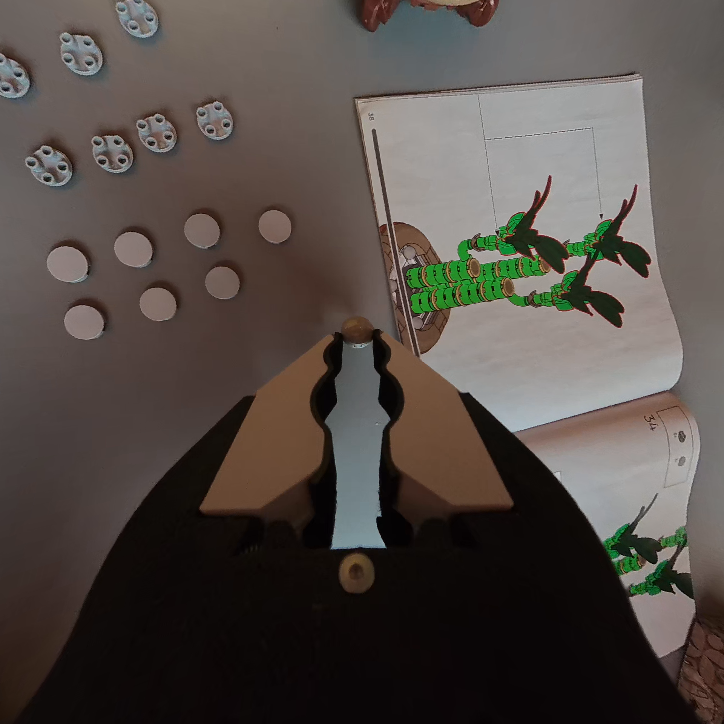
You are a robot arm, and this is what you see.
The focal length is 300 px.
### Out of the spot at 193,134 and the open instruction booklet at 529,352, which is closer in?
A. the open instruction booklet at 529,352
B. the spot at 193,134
B. the spot at 193,134

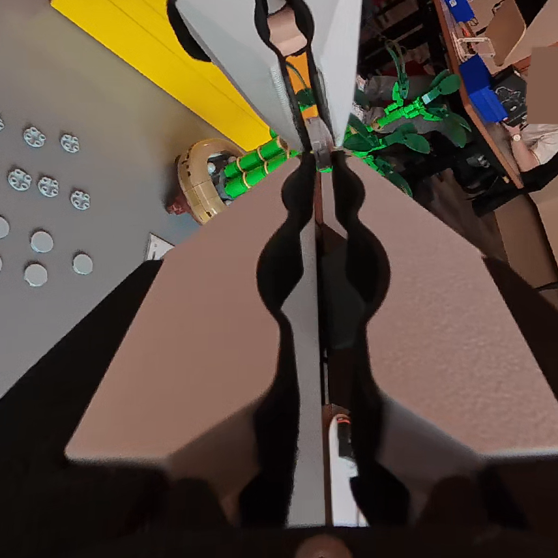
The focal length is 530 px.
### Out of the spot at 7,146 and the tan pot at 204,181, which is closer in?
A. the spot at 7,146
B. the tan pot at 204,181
A. the spot at 7,146

